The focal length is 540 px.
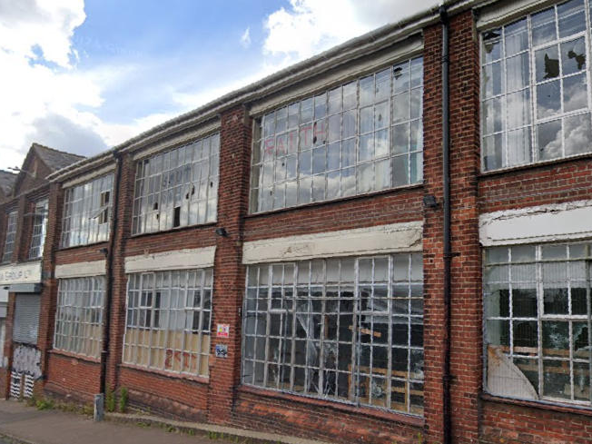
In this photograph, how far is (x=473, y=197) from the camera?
277 inches

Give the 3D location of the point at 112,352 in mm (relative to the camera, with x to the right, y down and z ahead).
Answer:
(-4647, 3316, 14083)

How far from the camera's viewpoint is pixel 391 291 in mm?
8079

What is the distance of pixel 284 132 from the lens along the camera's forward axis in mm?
10538

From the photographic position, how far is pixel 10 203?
21.7 meters

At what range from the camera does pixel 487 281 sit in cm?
688

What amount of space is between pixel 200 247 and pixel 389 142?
17.1 ft

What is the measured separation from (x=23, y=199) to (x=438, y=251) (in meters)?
17.7

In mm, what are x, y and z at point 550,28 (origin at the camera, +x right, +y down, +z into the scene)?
(3250, -2469, 6764)

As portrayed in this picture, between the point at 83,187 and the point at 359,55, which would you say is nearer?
the point at 359,55

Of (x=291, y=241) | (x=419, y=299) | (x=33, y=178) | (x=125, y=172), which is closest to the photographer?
(x=419, y=299)

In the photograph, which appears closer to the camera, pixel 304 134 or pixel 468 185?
pixel 468 185

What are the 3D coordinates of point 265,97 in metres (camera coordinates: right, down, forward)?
(-0.60, -2.47, 10.83)

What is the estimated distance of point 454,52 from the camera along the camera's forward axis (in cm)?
752

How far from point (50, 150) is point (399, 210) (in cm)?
1660

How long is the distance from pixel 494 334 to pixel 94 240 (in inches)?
496

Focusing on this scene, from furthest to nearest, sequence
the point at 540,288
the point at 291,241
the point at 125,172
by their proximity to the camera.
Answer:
the point at 125,172 → the point at 291,241 → the point at 540,288

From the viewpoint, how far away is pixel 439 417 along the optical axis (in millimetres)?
6939

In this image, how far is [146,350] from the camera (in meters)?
13.2

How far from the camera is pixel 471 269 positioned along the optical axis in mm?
6892

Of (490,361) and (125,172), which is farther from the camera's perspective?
(125,172)

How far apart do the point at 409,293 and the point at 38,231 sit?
52.7 feet

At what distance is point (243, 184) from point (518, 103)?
18.3ft
